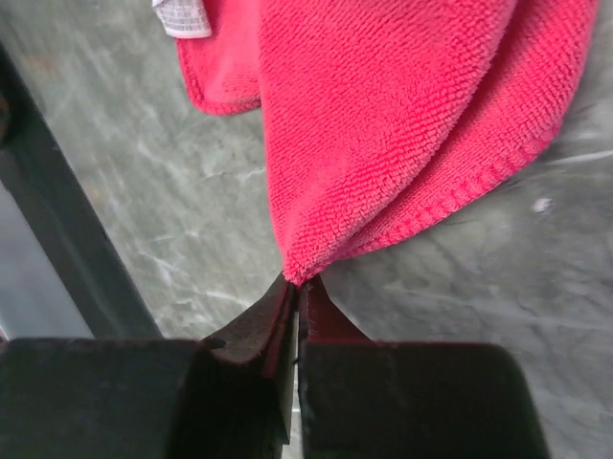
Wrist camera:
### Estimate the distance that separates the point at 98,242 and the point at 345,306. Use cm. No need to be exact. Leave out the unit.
21

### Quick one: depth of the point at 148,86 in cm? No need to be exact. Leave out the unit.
18

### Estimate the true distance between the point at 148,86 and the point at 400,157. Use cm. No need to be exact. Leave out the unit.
14

